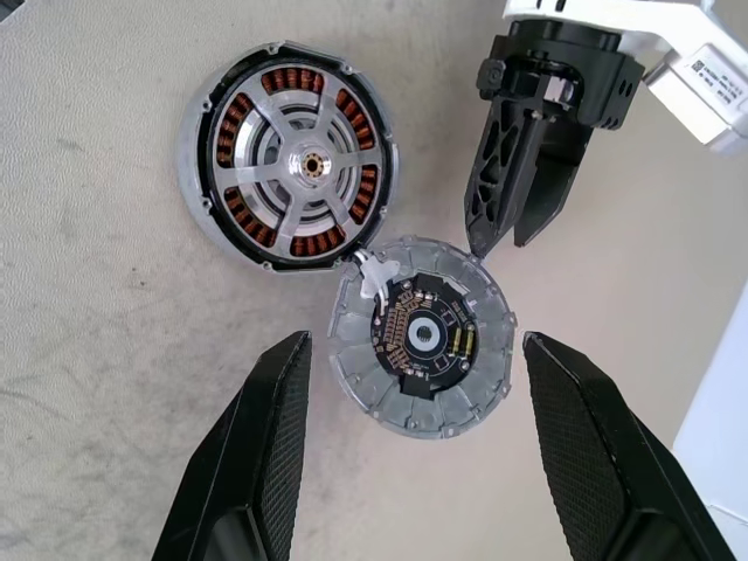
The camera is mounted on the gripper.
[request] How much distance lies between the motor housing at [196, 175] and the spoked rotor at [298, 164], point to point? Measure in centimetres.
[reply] They're about 3.9 cm apart.
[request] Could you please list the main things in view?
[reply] Two round motor parts, black gripper fingers, another robot gripper, a pale surface
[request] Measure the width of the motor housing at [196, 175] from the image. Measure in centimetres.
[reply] 9.2 cm or so.
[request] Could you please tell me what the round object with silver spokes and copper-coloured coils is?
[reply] Part of an electric motor
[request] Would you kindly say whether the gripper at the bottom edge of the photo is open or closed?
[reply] The gripper is open.
